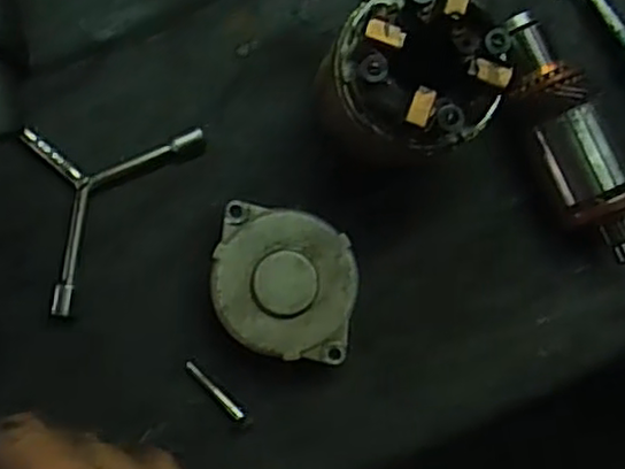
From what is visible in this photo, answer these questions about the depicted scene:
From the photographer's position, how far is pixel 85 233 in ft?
1.42

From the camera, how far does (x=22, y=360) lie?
1.389 ft

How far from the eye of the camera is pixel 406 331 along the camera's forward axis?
444 millimetres

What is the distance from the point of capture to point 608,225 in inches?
17.17

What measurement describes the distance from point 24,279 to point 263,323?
13.5 centimetres

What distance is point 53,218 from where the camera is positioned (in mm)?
430

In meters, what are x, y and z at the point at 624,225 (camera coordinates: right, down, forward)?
(0.171, -0.005, 0.435)

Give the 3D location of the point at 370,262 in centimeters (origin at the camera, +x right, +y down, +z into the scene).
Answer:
(3.3, 1.6, 44.3)

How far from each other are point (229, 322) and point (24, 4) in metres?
0.21

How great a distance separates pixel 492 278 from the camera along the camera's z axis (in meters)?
0.45

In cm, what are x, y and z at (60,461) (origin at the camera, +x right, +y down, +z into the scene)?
(-6.7, 6.0, 20.8)

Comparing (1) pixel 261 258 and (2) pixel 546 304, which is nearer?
(1) pixel 261 258

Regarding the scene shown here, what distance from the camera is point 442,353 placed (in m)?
0.45

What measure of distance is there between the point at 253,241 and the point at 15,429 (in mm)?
206

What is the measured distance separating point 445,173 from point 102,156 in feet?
0.63

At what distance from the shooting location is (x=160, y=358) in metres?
0.44

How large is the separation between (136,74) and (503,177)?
0.22m

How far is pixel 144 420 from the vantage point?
0.43m

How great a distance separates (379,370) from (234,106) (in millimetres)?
170
